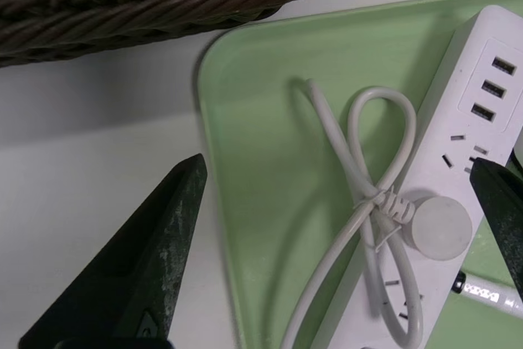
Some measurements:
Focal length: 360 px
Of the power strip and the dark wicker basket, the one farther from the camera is the power strip.
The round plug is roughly 0.030 meters across.
